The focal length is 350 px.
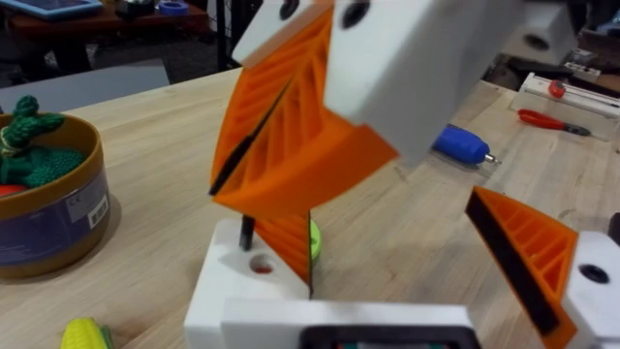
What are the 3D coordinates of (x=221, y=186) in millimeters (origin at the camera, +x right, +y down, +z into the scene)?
(-25, 3, 104)

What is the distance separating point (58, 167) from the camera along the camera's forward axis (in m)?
0.318

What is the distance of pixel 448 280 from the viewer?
352mm

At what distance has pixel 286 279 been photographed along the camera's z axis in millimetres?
93

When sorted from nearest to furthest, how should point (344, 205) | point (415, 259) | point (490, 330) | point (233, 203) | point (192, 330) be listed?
point (192, 330) < point (233, 203) < point (490, 330) < point (415, 259) < point (344, 205)

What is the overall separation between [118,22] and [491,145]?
1145mm

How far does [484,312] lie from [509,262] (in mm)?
247

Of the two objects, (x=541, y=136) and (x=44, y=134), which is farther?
(x=541, y=136)

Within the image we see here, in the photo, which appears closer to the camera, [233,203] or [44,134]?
[233,203]

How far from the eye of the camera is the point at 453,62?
7.3 cm

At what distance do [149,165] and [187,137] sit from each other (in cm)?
8.1

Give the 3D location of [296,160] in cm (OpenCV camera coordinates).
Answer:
(-0.2, -0.4, 8.0)

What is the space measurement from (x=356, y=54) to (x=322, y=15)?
0.033 meters

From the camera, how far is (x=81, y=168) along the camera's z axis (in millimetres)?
284

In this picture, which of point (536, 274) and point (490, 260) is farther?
point (490, 260)

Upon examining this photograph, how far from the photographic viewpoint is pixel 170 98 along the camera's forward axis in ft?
1.969

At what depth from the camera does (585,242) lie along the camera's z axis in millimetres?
106

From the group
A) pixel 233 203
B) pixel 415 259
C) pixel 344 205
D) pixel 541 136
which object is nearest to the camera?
pixel 233 203

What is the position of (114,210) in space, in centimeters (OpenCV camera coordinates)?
(-20.6, 3.5, 37.9)

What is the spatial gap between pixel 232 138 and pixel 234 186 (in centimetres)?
1.9

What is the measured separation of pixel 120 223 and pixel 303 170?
1.147ft

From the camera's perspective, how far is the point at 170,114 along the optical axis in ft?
1.826

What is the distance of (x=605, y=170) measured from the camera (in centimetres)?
57.5
